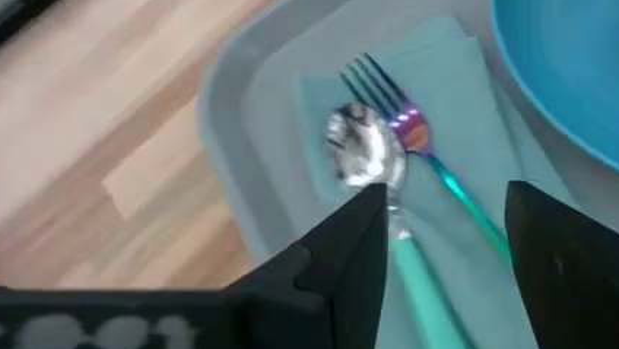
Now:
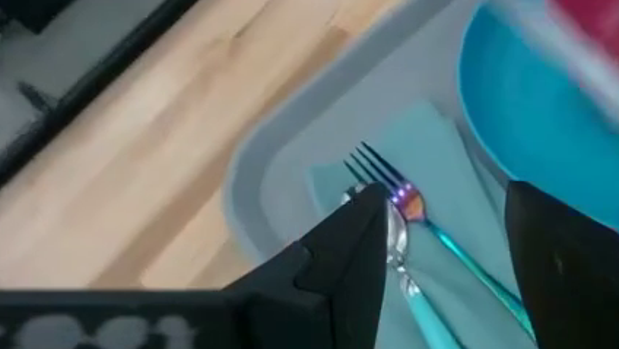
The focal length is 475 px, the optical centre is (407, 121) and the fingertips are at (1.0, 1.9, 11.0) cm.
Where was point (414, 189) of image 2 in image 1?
[420, 115]
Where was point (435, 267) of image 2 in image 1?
[434, 213]
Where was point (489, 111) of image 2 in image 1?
[524, 30]
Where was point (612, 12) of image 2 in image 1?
out of view
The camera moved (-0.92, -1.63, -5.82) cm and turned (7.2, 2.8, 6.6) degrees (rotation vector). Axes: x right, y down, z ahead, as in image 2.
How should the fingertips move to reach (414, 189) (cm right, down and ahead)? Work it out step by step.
Match in image 1: (420, 115)
Lens distortion: small
Without the rotation = (420, 115) rotated by (-7.2, -2.8, -6.6) degrees = (399, 175)
Parallax in x = 399 - 414 = -15 px
Pixels from centre = 399 - 407 = -8 px
Depth = (focal length * move right - pixels from centre * move ahead) / parallax = (475 * (-0.92) - (-8) * (-5.82)) / (-15) = (-437 - 46.56) / (-15) = -483.56 / (-15) = 32.2 cm
Right of the camera = (x - centre x) * depth / focal length = (414 - 407) * 32.2 / 475 = 0.5 cm
Down from the camera = (y - centre y) * depth / focal length = (189 - 121) * 32.2 / 475 = 4.6 cm
From the fingertips = (right, down, depth) - fingertips = (0.5, 4.6, 32.2) - (1.0, 1.9, 11.0) = (-0.5, 2.7, 21.2) cm
Between the fingers? no
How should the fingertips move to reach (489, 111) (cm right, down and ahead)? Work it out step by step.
Match in image 1: (524, 30)
Lens distortion: small
Without the rotation = (524, 30) rotated by (-7.2, -2.8, -6.6) degrees = (490, 80)
Parallax in y = 80 - 111 = -31 px
Pixels from centre = 80 - 121 = -41 px
Depth = (focal length * move down - pixels from centre * move ahead) / parallax = (475 * (-1.63) - (-41) * (-5.82)) / (-31) = (-774.25 - 238.62) / (-31) = -1012.87 / (-31) = 32.7 cm
Right of the camera = (x - centre x) * depth / focal length = (489 - 407) * 32.7 / 475 = 5.6 cm
Down from the camera = (y - centre y) * depth / focal length = (111 - 121) * 32.7 / 475 = -0.7 cm
From the fingertips = (right, down, depth) - fingertips = (5.6, -0.7, 32.7) - (1.0, 1.9, 11.0) = (4.6, -2.6, 21.7) cm
Between the fingers? no
